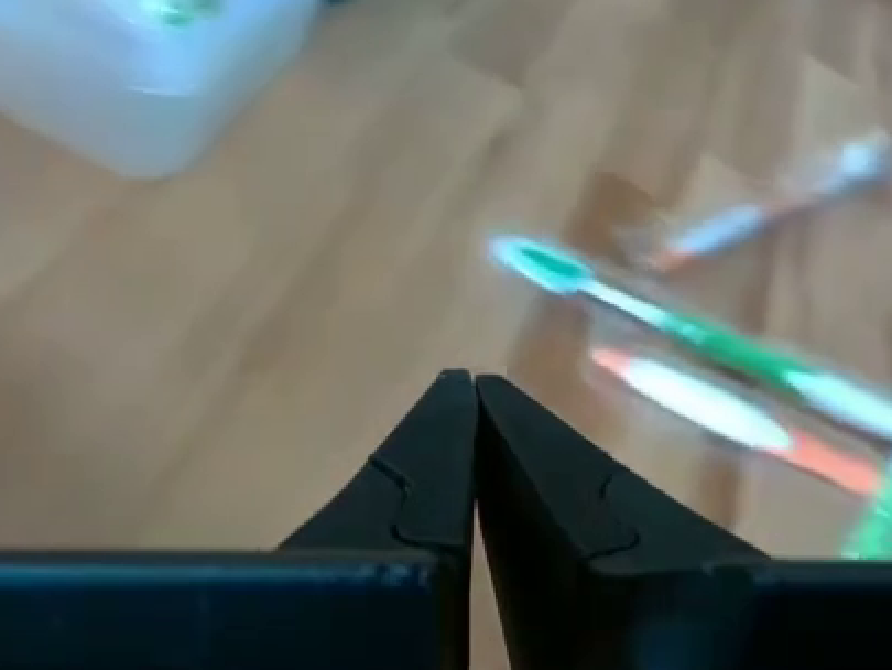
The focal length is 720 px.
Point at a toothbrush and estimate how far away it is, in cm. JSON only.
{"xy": [688, 395], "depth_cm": 24.5}
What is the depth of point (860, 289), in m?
0.31
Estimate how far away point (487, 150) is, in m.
0.29
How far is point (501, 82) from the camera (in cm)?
31.9
